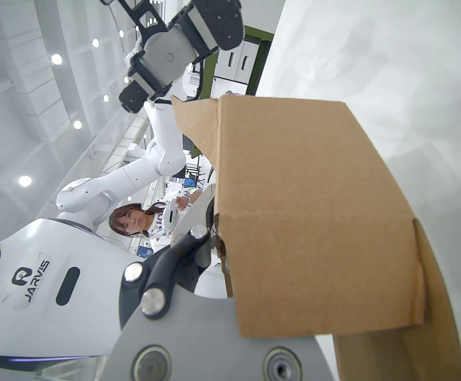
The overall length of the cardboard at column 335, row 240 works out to 11.6 centimeters.
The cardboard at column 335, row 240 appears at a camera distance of 6.1 centimeters.
